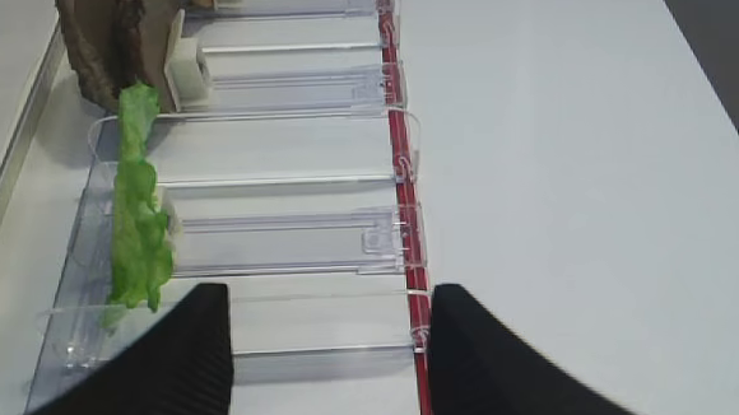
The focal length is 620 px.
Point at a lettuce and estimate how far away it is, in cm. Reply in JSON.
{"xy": [140, 245], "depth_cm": 24.8}
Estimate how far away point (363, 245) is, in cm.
33.7
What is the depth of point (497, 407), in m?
0.079
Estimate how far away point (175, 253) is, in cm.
33.7
